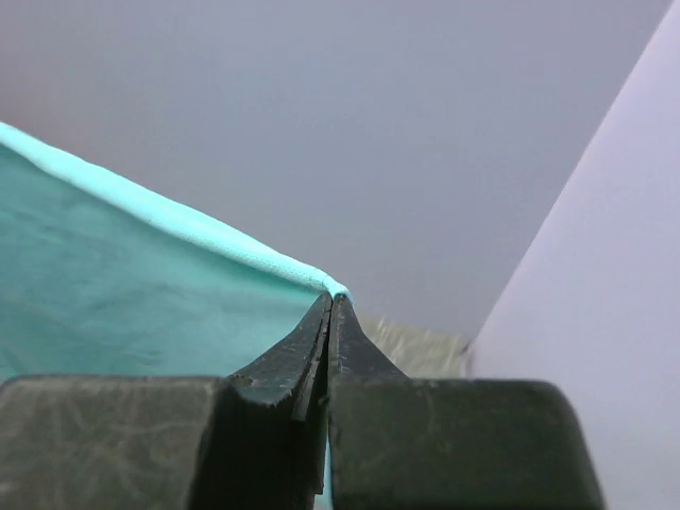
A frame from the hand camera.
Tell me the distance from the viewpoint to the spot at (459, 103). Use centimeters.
58.1cm.
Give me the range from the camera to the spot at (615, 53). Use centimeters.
51.0cm.
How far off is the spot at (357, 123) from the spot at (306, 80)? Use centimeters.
9.6cm.
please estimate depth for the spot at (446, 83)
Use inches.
22.4in.
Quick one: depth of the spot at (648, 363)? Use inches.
14.8in.
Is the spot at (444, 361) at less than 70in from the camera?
Yep.
